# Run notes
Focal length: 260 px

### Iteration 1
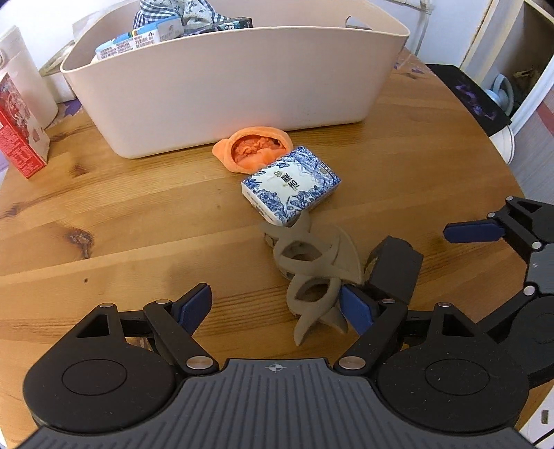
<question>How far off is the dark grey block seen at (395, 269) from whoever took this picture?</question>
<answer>Depth: 0.153 m.</answer>

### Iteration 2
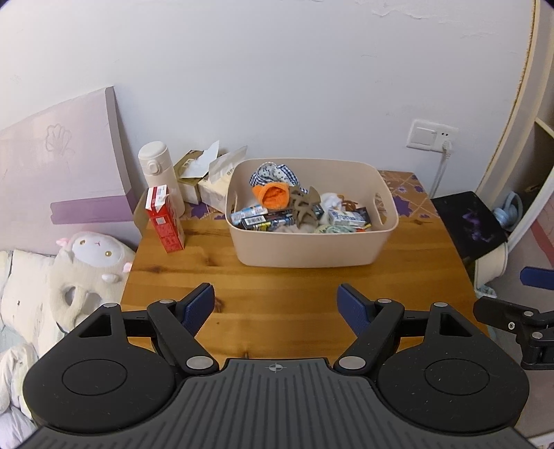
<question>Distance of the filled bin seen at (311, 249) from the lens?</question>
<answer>0.409 m from the camera.</answer>
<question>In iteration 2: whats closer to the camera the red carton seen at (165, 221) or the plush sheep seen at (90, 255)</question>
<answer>Closer: the red carton</answer>
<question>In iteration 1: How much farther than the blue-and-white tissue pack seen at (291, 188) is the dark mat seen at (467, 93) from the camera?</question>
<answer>The gap is 0.261 m.</answer>
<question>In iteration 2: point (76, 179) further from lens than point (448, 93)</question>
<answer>yes</answer>
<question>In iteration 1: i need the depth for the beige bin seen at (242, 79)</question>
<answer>Roughly 0.156 m.</answer>
